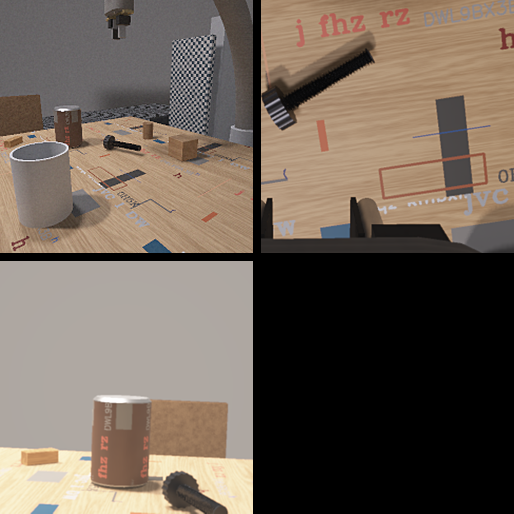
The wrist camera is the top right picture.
camera to pixel 363,192 distance pls
Measure in cm. Just the number. 42.9
The bolt at 287,103 — depth? Measure in cm. Just the number. 37.2
Measure the bolt at 287,103 to pixel 290,204, straight line. Measure in cm. Just the number. 10.7
